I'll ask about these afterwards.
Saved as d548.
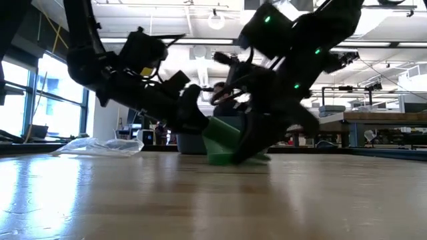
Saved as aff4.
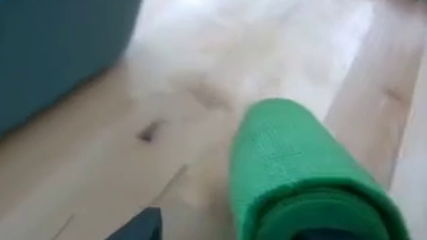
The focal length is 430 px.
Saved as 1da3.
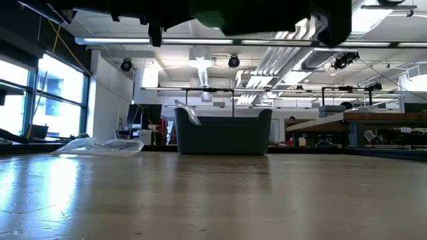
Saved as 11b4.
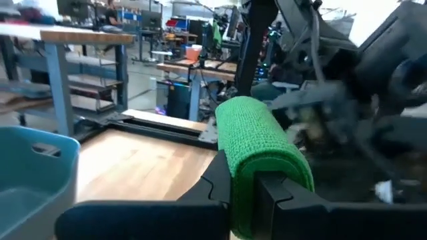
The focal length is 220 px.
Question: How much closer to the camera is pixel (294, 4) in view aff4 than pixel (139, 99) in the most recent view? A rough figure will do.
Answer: 290cm

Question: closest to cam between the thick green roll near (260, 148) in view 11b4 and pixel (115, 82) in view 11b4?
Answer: The thick green roll near (260, 148) in view 11b4

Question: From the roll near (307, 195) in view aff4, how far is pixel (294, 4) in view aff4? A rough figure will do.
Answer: 31cm

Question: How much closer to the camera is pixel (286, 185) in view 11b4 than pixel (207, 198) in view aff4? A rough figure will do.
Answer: 12cm

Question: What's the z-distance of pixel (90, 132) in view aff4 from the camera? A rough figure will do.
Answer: 20cm

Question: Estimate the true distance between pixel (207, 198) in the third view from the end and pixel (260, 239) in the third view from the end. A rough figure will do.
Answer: 10cm

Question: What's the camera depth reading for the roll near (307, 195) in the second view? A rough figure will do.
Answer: 9cm

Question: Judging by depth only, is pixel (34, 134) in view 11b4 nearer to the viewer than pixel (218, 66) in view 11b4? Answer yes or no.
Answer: Yes

